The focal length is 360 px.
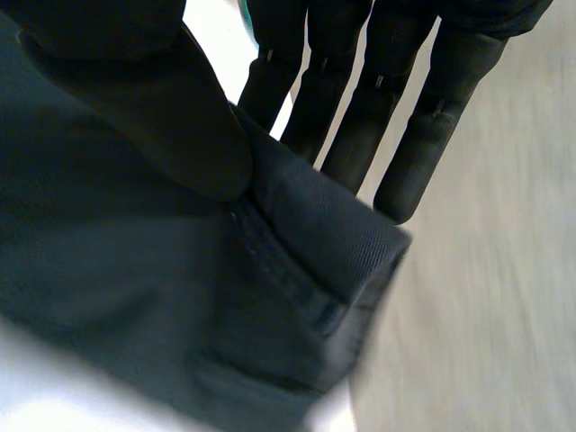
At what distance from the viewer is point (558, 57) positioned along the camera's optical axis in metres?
0.532

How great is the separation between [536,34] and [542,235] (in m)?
0.311

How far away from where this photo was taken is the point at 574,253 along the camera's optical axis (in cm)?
51.0

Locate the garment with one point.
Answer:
(297, 262)

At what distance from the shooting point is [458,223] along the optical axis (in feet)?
1.889

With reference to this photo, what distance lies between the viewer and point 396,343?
1.985 feet

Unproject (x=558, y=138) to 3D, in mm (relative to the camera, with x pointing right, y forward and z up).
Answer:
(410, 526, 112)

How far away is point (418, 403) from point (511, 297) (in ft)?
0.754

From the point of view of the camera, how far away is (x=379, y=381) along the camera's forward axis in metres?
0.613

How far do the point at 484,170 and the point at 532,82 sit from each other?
0.150 m

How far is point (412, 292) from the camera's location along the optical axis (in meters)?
0.599

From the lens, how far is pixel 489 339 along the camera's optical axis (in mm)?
548

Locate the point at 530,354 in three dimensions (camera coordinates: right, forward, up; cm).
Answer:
(36.7, 52.5, -21.1)

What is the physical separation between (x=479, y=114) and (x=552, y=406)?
45.1 cm

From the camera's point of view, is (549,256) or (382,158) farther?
(382,158)

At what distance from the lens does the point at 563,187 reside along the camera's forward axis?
0.520 m
